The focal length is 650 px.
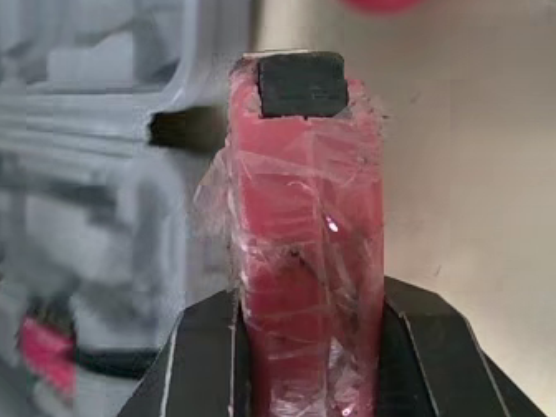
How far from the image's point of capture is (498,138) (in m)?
0.118

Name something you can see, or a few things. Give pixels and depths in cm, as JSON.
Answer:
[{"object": "tape roll", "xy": [298, 199], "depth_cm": 7.6}]

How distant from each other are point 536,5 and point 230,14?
6.5cm

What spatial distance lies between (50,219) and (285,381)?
16.7 cm

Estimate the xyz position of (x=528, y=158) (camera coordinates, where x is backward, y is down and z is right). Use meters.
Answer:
(-0.114, -0.008, 0.043)

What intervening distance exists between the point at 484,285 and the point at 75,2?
0.505 feet

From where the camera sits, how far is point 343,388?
7.8 centimetres

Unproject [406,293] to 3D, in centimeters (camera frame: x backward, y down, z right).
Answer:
(-8.5, 1.1, 1.7)

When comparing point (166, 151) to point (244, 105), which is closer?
point (244, 105)

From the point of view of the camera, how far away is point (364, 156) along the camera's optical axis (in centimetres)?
7.9

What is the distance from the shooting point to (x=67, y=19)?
0.211m

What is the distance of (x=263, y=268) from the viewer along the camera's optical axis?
0.075m

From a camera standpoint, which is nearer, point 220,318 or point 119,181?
point 220,318

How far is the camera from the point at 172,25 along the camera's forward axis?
0.546 ft

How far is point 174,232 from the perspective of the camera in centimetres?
15.5

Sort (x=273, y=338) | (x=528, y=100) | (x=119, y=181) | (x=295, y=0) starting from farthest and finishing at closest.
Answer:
(x=119, y=181) > (x=295, y=0) > (x=528, y=100) > (x=273, y=338)

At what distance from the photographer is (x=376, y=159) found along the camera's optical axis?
0.079m

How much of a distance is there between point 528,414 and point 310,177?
0.035 metres
